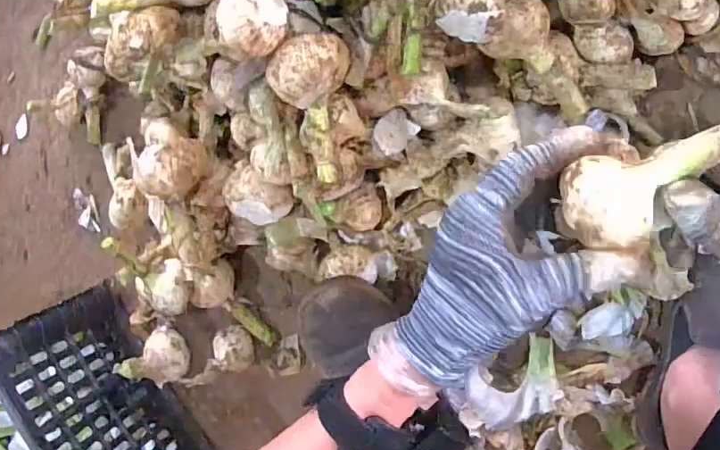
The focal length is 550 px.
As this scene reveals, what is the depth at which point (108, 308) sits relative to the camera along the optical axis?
0.61 meters

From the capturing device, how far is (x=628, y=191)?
0.24 metres

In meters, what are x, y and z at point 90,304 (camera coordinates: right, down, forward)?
(-0.327, 0.087, 0.591)

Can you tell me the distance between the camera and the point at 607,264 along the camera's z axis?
0.786ft

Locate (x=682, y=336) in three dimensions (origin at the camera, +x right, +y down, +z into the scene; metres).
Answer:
(0.283, 0.101, 0.420)

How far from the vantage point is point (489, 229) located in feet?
0.86

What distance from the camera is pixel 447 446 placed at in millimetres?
336

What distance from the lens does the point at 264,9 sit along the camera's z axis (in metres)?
0.34

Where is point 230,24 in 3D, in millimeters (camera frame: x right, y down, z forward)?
(-88, -126, 329)

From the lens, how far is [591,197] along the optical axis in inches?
9.58

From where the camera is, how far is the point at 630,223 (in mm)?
240

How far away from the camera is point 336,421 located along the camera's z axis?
0.976 feet
